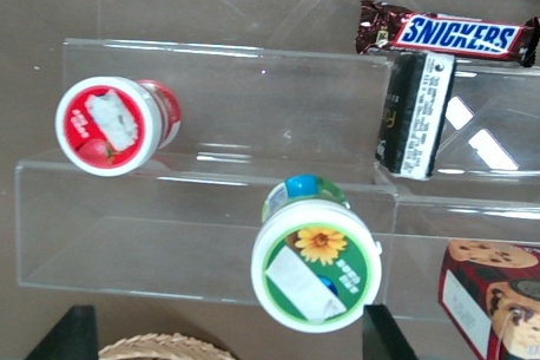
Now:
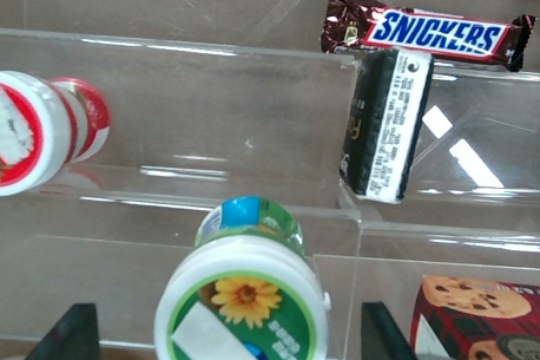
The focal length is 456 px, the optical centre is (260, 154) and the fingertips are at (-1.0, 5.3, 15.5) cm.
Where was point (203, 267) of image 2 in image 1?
[288, 221]
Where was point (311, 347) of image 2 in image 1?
[368, 280]
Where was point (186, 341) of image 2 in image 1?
[276, 275]
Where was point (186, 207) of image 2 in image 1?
[254, 184]
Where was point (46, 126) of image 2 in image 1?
[147, 120]
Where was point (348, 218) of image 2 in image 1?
[385, 193]
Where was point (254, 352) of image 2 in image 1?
[326, 283]
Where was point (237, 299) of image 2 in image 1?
[314, 244]
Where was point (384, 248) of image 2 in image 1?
[416, 219]
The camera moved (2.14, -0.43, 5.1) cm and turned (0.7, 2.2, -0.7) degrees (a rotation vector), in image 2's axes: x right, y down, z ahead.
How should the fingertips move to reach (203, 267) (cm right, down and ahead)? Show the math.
Same point in image 1: (288, 221)
Lens distortion: small
Corrected for the turn = (288, 221) rotated by (-0.7, -2.2, 0.7) degrees = (270, 227)
Parallax in x = 270 - 203 = 67 px
Pixels from centre = 270 - 260 = 10 px
Depth = (focal length * move right - pixels from centre * move ahead) / parallax = (456 * 2.14 - 10 * 5.1) / 67 = (975.84 - 51) / 67 = 924.84 / 67 = 13.8 cm
Right of the camera = (x - centre x) * depth / focal length = (203 - 260) * 13.8 / 456 = -1.7 cm
Down from the camera = (y - centre y) * depth / focal length = (267 - 154) * 13.8 / 456 = 3.4 cm
Offset = (right, down, depth) - fingertips = (-1.7, 3.4, 13.8) - (-1.0, 5.3, 15.5) = (-0.7, -1.9, -1.7) cm
Between the fingers? no
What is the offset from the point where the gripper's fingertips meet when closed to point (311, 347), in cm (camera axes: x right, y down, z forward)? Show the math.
Same point in image 1: (368, 280)
Lens distortion: small
Corrected for the turn = (368, 280) rotated by (-0.7, -2.2, 0.7) degrees = (348, 286)
Parallax in y = 286 - 347 = -61 px
Pixels from centre = 286 - 154 = 132 px
Depth = (focal length * move down - pixels from centre * move ahead) / parallax = (456 * (-0.43) - 132 * 5.1) / (-61) = (-196.08 - 673.2) / (-61) = -869.28 / (-61) = 14.3 cm
Right of the camera = (x - centre x) * depth / focal length = (311 - 260) * 14.3 / 456 = 1.6 cm
Down from the camera = (y - centre y) * depth / focal length = (347 - 154) * 14.3 / 456 = 6.1 cm
Offset = (right, down, depth) - fingertips = (1.6, 6.1, 14.3) - (-1.0, 5.3, 15.5) = (2.6, 0.8, -1.2) cm
Between the fingers? maybe
